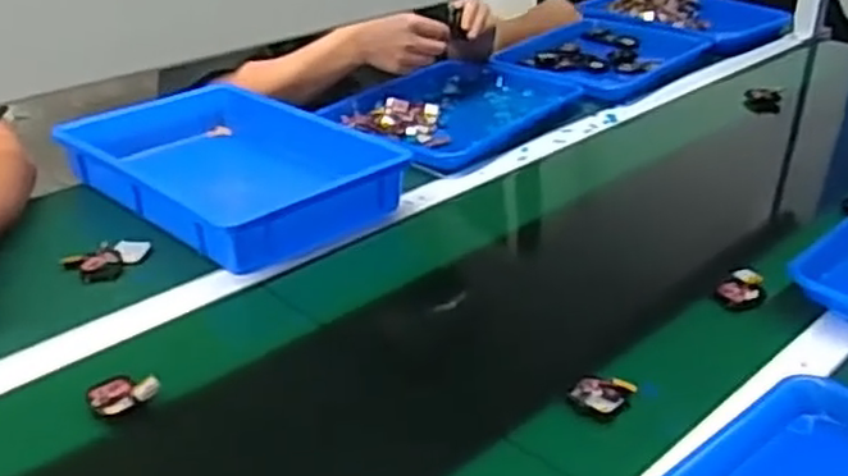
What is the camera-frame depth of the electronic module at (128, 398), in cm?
67.9
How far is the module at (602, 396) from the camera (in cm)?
68.7
